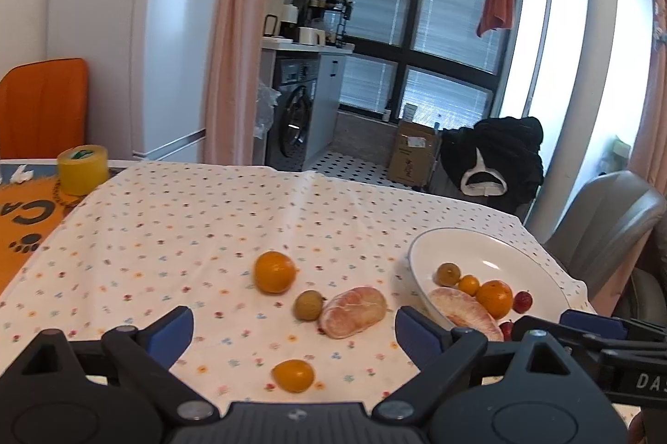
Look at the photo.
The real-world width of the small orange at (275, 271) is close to 38 millimeters.
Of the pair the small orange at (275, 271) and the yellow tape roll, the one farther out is the yellow tape roll.
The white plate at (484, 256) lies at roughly 378 millimeters from the camera.
